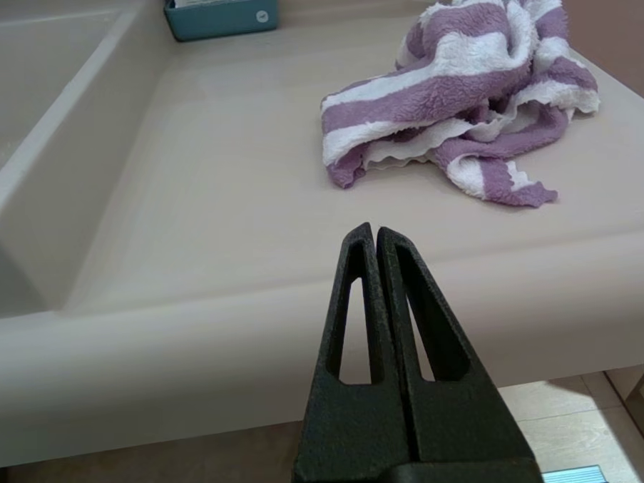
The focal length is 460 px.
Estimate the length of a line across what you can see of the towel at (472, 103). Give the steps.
Real size ≈ 18.3 cm
Edge pixels: (322, 103), (598, 103)
Size in the image = 598 - 322 = 276 px
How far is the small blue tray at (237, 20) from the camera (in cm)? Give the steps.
Real size ≈ 10.5 cm
Edge pixels: (167, 20), (277, 20)
Size in the image = 277 - 167 = 110 px
Depth = focal length · real size / size in the image = 460 · 10.5 / 110 = 43.9 cm
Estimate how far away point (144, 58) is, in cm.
37.7
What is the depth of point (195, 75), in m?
0.395
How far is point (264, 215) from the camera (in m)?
0.262
